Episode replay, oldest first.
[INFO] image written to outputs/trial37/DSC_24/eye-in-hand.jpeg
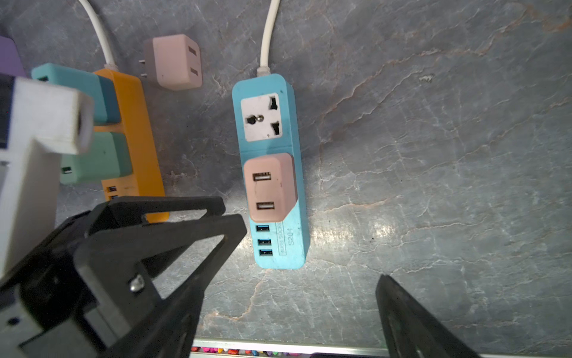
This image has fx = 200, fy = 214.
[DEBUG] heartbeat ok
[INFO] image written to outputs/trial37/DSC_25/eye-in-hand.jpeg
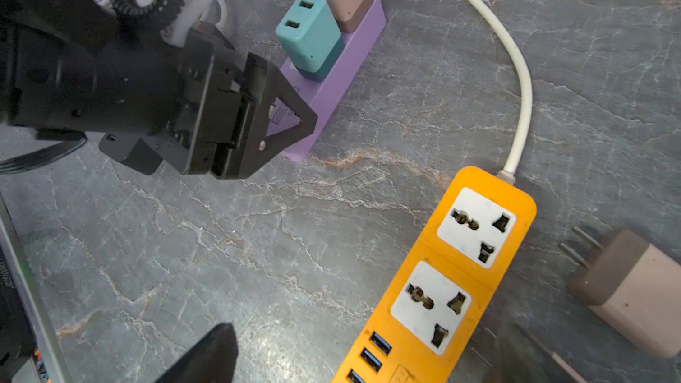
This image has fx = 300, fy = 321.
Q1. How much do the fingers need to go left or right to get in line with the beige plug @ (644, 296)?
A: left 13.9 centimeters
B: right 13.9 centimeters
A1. B

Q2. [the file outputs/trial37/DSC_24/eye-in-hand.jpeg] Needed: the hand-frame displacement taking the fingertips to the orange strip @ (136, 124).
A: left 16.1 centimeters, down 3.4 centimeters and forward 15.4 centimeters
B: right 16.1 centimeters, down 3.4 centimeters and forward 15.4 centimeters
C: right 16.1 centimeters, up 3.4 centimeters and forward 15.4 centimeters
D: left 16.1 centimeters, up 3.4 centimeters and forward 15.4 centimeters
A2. D

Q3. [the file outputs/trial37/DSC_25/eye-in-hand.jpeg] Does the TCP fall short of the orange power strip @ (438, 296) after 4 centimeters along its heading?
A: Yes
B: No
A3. A

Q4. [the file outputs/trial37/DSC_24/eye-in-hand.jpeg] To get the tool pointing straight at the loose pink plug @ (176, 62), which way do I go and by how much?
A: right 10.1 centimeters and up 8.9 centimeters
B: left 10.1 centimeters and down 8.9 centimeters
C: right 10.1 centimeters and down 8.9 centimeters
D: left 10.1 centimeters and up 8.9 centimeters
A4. D

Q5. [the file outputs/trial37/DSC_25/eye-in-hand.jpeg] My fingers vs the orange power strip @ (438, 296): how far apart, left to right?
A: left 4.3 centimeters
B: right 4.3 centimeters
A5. B

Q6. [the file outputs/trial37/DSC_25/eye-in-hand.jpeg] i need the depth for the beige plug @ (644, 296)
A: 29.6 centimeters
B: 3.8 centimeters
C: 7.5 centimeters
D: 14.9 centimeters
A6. D

